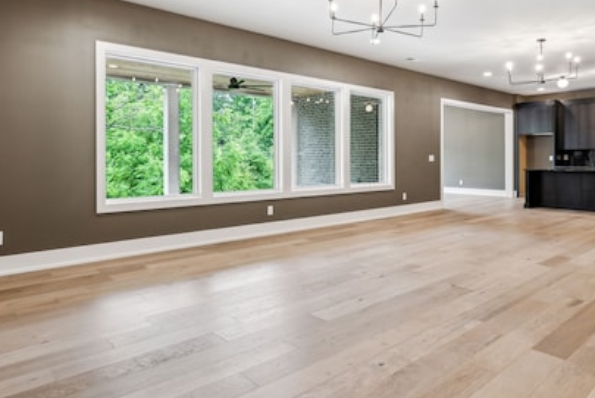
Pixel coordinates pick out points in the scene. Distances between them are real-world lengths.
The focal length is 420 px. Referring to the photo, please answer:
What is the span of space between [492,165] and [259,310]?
10.2 metres

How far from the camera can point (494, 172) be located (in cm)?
1137

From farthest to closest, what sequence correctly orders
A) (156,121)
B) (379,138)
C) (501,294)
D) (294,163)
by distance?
(379,138)
(294,163)
(156,121)
(501,294)

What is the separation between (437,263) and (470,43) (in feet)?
12.1

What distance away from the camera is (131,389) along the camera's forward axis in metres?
2.14

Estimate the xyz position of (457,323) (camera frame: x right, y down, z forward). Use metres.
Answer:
(1.03, 0.79, 2.70)

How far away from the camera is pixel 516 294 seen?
10.5 ft

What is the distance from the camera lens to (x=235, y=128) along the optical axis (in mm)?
5809

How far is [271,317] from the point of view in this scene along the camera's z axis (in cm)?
294

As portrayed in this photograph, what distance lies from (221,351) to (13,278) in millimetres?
2692

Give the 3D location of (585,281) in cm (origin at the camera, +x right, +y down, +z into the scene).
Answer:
(245, 69, 346)

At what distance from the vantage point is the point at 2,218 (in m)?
4.25

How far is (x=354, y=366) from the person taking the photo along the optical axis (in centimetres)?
223

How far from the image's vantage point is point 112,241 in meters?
4.83

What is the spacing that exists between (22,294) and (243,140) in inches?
121

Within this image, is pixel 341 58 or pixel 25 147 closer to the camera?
pixel 25 147

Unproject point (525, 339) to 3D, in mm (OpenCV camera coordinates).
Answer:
(1330, 815, 2432)

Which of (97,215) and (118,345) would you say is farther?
(97,215)

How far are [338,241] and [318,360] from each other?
3126 millimetres

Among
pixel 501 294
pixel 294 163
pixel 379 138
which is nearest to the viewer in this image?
pixel 501 294

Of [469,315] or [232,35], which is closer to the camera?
[469,315]

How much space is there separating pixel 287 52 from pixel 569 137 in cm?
769

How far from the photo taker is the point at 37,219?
14.5ft
